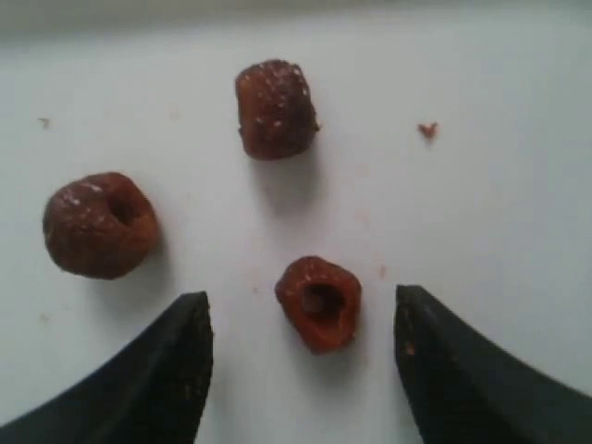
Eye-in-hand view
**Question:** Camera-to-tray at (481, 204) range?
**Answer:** The tray at (481, 204) sits about 128 mm away.

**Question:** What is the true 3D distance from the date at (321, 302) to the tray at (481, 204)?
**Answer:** roughly 52 mm

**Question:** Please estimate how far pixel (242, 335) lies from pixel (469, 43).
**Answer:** It comes to 106 mm.

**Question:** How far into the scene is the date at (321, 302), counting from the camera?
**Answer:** Around 130 mm.

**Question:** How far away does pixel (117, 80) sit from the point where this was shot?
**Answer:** Pixel (117, 80) sits about 134 mm away.

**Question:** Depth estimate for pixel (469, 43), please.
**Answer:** It's about 123 mm away.

